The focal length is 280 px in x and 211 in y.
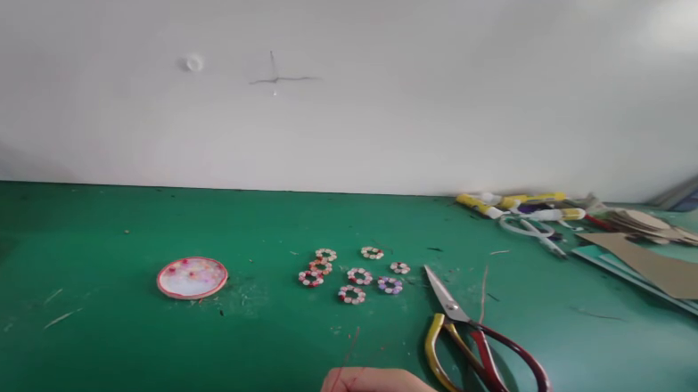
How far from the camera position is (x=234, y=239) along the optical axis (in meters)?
0.36

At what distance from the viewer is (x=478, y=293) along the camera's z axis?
1.243ft

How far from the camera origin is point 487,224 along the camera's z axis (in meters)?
0.60

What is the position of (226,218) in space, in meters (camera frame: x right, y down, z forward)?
(-0.194, 0.045, 0.406)

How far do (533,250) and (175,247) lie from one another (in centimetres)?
56.7

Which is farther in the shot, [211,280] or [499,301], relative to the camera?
[499,301]

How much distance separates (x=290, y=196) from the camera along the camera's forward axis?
532mm

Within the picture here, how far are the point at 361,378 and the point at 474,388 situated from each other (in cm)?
14.0

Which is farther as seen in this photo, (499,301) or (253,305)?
(499,301)

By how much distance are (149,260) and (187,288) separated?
0.267 ft

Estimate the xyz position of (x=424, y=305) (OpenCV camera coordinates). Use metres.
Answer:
(0.085, 0.169, 0.325)

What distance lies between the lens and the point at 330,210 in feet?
1.68

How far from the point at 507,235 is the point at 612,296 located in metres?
0.17

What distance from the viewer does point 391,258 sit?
40.4 centimetres

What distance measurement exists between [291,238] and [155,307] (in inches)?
8.45

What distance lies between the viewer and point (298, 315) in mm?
261

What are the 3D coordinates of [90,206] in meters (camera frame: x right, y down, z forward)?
(-0.404, 0.015, 0.356)

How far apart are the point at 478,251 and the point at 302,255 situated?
0.29 metres

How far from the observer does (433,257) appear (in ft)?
1.43

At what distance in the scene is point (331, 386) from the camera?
6.08 inches
